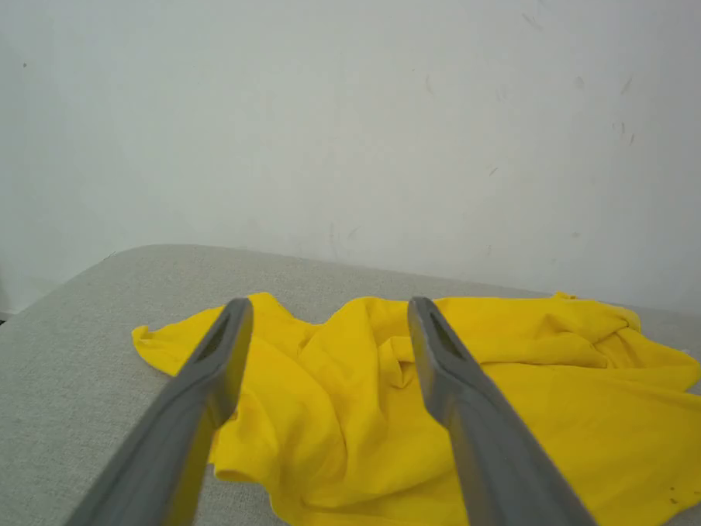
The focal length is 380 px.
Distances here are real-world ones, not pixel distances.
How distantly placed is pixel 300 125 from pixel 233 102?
0.107 m

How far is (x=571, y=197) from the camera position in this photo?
576mm

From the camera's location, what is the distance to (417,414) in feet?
0.823

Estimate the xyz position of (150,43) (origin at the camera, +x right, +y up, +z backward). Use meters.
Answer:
(-0.295, 0.323, -0.542)

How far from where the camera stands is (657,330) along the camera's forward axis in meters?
0.413

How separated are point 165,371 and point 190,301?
0.375 feet

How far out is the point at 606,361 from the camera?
0.296m

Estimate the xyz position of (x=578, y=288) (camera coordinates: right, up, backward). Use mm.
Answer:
(379, -42, -640)

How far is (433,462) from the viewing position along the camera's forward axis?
0.222 m

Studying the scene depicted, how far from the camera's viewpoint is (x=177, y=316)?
0.360 m

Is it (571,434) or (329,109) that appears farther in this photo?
(329,109)

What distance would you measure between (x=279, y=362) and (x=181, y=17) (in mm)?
530

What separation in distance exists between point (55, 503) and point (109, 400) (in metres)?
0.071

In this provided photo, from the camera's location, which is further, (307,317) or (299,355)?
(307,317)

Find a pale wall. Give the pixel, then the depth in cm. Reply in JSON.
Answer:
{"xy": [347, 124], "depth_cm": 56.5}

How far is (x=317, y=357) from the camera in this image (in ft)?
0.883

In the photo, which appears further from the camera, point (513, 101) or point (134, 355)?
point (513, 101)

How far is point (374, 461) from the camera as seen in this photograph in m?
0.217
